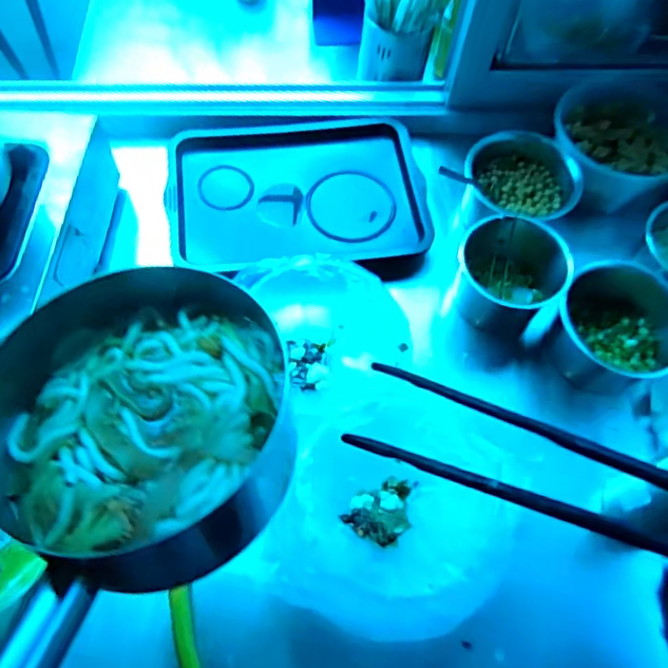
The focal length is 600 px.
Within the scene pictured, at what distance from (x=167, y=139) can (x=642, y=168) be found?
23.51 inches

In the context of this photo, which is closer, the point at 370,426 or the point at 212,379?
the point at 212,379

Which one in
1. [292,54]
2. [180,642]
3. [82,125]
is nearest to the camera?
[180,642]

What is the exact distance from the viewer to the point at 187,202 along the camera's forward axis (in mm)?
734

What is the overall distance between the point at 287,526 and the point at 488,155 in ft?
1.712

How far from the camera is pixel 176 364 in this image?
1.268 ft

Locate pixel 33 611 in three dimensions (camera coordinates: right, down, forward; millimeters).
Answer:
(-145, 134, 291)

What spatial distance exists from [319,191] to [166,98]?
227mm

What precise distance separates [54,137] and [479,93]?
53.2 centimetres

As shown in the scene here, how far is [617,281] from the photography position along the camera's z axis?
2.359ft

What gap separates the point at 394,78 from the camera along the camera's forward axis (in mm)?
861

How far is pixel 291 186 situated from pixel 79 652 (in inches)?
23.16

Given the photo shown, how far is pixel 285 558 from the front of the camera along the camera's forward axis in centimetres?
53.3

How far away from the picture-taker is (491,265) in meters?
0.713

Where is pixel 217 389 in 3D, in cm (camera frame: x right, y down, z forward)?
(-7.1, 3.4, 36.6)

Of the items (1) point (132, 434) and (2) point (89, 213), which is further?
(2) point (89, 213)

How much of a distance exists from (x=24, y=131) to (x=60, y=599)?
519 mm

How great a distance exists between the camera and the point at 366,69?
865 mm

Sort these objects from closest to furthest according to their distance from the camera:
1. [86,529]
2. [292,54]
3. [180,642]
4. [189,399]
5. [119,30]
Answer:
[86,529] < [189,399] < [180,642] < [119,30] < [292,54]

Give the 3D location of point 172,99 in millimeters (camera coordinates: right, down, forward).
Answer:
(-206, -299, 746)

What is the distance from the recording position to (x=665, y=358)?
66.7 centimetres

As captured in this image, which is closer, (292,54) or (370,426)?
(370,426)

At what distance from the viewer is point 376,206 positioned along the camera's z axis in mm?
772
